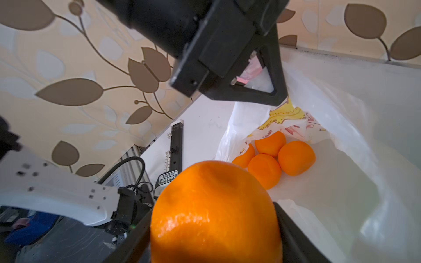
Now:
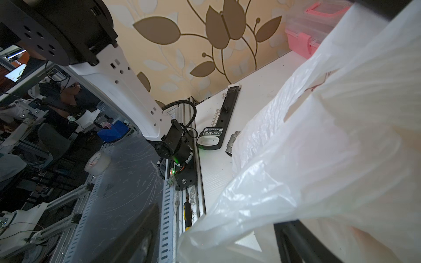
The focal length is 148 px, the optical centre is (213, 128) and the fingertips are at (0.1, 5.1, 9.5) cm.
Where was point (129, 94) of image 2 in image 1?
[53, 192]
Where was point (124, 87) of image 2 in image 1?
[43, 189]
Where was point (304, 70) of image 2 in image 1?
[224, 143]
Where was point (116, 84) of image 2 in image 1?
[31, 191]
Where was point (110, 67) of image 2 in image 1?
[18, 177]
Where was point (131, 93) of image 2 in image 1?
[54, 191]
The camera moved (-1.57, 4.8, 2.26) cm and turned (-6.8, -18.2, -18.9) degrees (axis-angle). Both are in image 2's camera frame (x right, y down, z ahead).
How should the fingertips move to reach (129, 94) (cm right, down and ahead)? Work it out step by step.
Same point in image 1: (53, 192)
Lens distortion: small, but non-square pixels can throw off triangulation
Depth ≈ 27.6 cm
Right of the camera ≈ -15.8 cm
Down from the camera ≈ -6.1 cm
From the fingertips = (right, down, depth) - fingertips = (-15.8, -6.1, 27.6) - (0.1, 5.1, 9.5) = (-15.9, -11.2, 18.1) cm
Is that point where the fingertips would close? no
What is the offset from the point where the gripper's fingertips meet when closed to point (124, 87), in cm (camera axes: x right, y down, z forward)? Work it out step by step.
Same point in image 1: (43, 189)
Lens distortion: small, but non-square pixels can throw off triangulation
Depth ≈ 26.6 cm
Right of the camera ≈ -16.2 cm
Down from the camera ≈ -7.0 cm
From the fingertips = (right, down, depth) - fingertips = (-16.2, -7.0, 26.6) - (0.1, 5.1, 9.5) = (-16.3, -12.1, 17.1) cm
Is that point where the fingertips would close? no
